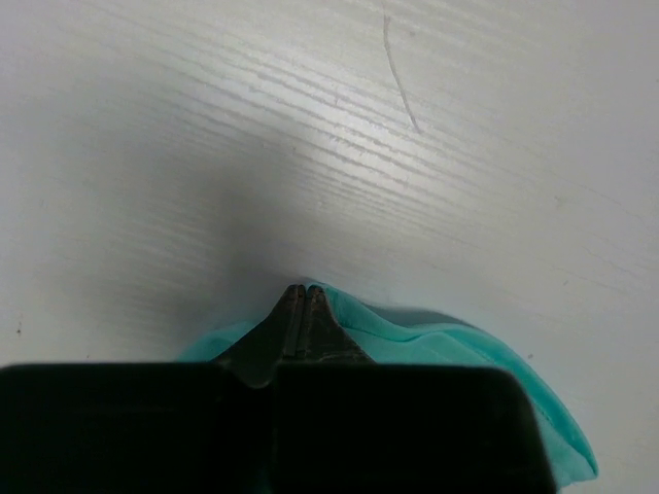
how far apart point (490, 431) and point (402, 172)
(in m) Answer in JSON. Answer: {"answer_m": 0.121}
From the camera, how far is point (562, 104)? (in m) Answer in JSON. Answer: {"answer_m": 0.145}
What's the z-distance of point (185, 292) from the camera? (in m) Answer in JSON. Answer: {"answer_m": 0.145}
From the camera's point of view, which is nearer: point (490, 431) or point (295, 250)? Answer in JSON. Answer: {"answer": "point (490, 431)"}
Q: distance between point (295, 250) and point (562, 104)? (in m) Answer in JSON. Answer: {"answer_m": 0.110}
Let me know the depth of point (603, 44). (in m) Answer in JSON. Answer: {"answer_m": 0.142}
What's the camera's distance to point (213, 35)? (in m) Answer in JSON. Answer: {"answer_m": 0.127}
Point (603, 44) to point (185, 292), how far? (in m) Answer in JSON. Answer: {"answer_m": 0.173}
